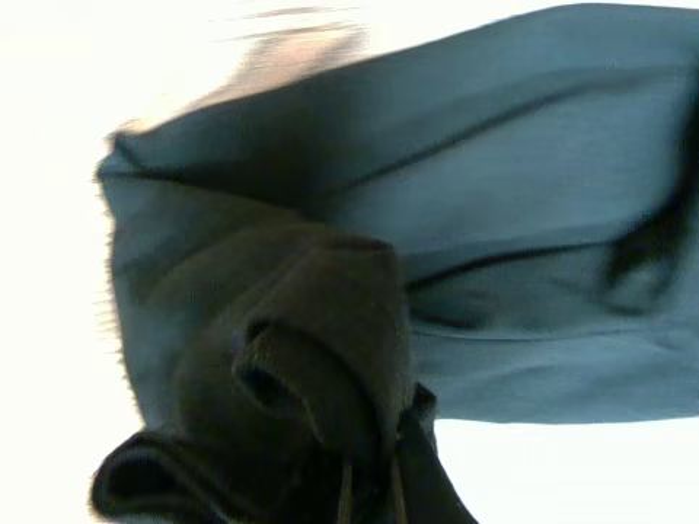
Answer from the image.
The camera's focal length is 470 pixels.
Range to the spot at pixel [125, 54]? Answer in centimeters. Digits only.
18.4
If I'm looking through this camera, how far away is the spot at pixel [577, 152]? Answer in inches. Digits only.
6.7
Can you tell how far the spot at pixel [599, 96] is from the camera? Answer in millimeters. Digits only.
164
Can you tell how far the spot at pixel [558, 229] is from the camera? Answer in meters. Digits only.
0.181
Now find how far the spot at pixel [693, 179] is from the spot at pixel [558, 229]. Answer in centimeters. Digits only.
5.0
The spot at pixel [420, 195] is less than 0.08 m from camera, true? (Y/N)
N
